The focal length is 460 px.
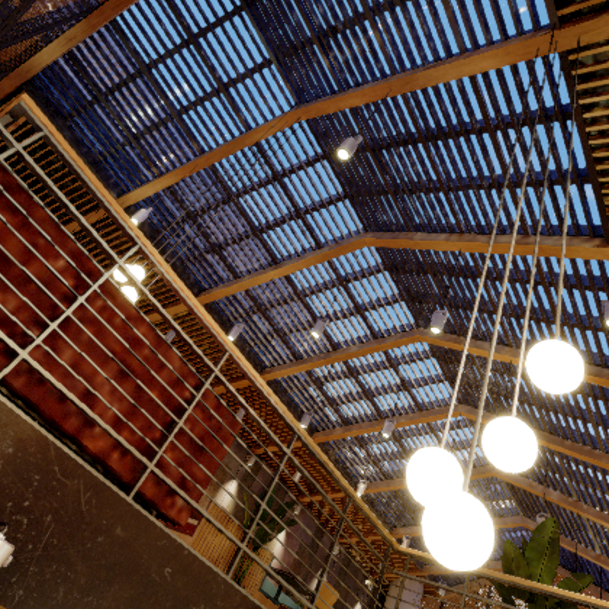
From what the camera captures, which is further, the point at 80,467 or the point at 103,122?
the point at 103,122

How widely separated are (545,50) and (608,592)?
16.4 metres

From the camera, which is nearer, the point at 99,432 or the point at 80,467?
the point at 80,467

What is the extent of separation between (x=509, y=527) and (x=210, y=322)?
47.8 ft

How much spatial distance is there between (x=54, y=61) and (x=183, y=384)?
7313 mm

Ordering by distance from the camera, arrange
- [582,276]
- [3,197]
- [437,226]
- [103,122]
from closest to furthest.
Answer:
[3,197], [582,276], [437,226], [103,122]

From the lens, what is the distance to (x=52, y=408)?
2.61 m

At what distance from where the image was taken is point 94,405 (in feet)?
9.11

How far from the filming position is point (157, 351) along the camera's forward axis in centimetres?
309

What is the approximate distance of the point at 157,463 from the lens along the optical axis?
3.07m

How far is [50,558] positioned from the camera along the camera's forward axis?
2463 millimetres

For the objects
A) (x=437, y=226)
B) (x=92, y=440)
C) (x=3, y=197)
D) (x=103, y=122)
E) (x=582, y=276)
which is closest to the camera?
(x=3, y=197)

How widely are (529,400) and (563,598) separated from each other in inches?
243

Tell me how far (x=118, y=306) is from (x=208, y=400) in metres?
0.94

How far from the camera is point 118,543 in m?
2.73

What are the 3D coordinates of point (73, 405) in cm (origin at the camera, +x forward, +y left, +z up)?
(268, 126, -53)

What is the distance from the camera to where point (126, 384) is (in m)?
2.93

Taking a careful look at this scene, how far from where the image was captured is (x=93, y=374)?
2.77 m

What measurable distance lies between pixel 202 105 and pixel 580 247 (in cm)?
624

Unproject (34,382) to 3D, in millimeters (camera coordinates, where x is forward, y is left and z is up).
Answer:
(2536, 1398, -382)

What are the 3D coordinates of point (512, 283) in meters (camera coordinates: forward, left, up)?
(7.28, -3.33, 0.37)

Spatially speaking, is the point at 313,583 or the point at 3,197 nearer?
the point at 3,197

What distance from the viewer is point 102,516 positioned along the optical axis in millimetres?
2664
